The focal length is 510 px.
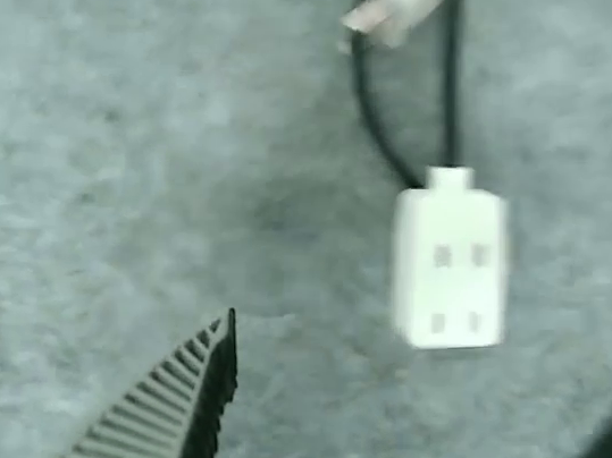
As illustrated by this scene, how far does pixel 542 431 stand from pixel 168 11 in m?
0.198

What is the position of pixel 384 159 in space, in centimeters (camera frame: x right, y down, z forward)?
(2.7, -2.4, 17.6)

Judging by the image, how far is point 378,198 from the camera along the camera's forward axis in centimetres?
17.7

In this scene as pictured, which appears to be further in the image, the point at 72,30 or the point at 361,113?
the point at 361,113

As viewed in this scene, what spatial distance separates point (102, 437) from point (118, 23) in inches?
4.88

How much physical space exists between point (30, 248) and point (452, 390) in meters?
0.151

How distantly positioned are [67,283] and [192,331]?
1.64 inches

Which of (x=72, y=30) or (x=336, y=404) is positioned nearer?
(x=72, y=30)

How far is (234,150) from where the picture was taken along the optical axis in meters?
0.165

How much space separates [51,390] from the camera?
157 mm

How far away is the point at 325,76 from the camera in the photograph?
0.556 ft

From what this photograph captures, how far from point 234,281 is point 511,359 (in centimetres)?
10.6

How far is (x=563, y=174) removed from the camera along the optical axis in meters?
0.191

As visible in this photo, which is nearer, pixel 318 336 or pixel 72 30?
pixel 72 30

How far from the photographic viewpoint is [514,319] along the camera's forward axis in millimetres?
191

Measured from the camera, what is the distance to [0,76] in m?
0.148

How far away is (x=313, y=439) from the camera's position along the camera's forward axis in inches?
7.00

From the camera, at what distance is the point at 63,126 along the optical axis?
153mm

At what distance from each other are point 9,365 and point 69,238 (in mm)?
43

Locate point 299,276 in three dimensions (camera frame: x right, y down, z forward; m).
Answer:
(-0.002, 0.016, 0.173)

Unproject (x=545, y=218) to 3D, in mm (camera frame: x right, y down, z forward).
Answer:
(87, -4, 191)
